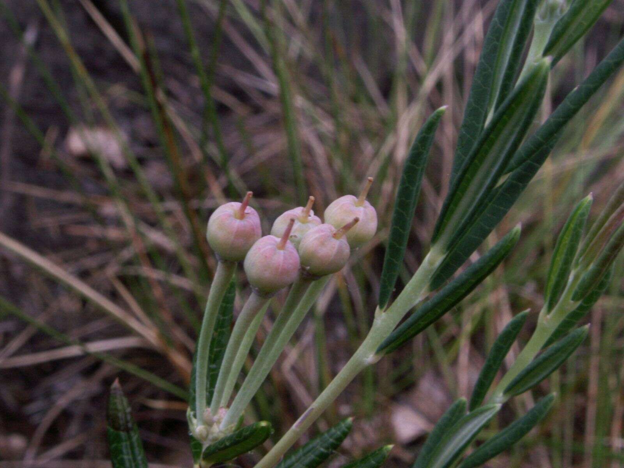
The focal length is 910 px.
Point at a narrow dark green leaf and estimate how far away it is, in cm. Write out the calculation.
Location: (407, 204)
Edge pixels: (380, 307), (438, 109)
Apparent size = sqrt((438 - 380)^2 + (307 - 109)^2) = 206 px
Physical size: about 1.7 cm
Distance = focal length * physical size / apparent size = 910 * 1.7 / 206 = 7.5 cm
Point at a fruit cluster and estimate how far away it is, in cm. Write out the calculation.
Location: (291, 240)
Edge pixels: (213, 249), (376, 228)
Apparent size = sqrt((376 - 213)^2 + (249 - 228)^2) = 164 px
Physical size: about 1.3 cm
Distance = focal length * physical size / apparent size = 910 * 1.3 / 164 = 7.2 cm
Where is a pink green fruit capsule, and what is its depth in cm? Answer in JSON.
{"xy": [233, 229], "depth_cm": 7.3}
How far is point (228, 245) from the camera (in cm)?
7.3
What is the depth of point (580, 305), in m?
0.082
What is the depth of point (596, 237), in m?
0.078
